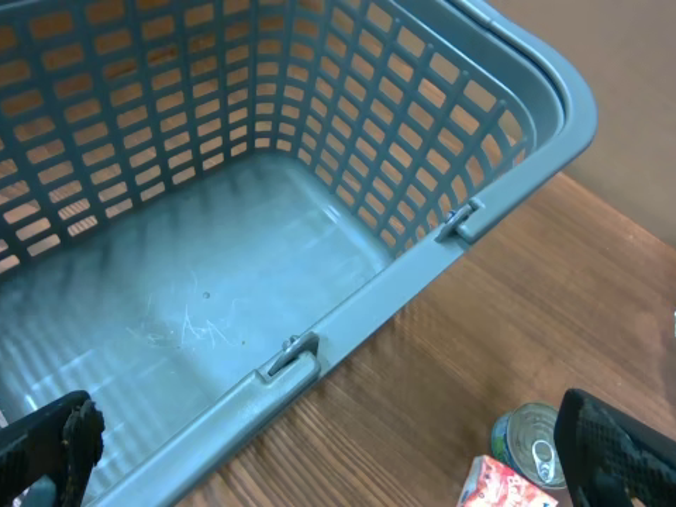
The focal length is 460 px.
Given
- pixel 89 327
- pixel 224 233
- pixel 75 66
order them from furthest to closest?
pixel 224 233, pixel 89 327, pixel 75 66

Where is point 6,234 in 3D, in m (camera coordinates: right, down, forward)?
(-0.269, -0.015, 0.361)

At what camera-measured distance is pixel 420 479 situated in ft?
1.351

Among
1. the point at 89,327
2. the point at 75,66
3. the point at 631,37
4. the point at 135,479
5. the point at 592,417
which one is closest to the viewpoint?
the point at 592,417

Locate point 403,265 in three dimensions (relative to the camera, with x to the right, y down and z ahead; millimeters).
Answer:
(28, 5, 196)

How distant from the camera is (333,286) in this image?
1.526 ft

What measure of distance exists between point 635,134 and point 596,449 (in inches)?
25.36

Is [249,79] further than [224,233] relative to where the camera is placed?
No

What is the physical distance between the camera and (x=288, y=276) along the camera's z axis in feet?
1.508

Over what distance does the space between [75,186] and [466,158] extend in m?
0.325

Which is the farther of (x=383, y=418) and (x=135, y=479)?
(x=383, y=418)

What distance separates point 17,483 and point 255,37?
0.409 meters

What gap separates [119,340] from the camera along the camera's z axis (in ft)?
1.291

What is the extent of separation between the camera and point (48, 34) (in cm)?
28.7

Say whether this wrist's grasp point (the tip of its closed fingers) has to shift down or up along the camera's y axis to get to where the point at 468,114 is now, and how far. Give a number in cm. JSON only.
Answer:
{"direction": "up", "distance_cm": 14.0}

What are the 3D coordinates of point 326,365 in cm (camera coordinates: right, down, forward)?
(-0.4, 4.0, 16.5)

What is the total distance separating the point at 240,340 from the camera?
1.369 ft

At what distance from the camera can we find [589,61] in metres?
0.579

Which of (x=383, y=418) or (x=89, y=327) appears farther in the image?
(x=383, y=418)

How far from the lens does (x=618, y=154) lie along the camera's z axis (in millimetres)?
623

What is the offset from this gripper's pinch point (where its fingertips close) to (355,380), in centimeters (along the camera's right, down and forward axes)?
(2.0, 9.1, 35.2)

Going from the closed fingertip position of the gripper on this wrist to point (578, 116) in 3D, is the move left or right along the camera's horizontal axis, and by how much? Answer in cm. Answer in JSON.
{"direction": "right", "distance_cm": 14.1}

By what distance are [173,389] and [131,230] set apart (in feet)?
0.538

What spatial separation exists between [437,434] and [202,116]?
0.375 metres

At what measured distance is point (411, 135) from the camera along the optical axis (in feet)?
1.297

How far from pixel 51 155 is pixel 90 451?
32.6 centimetres

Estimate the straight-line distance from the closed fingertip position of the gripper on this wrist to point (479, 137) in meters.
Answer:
0.297
